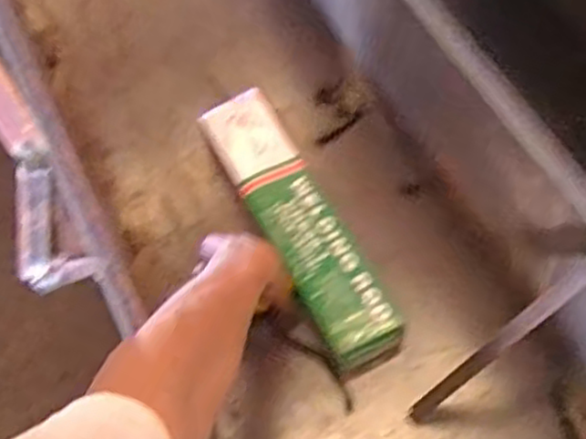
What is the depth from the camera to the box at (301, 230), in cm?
81.1
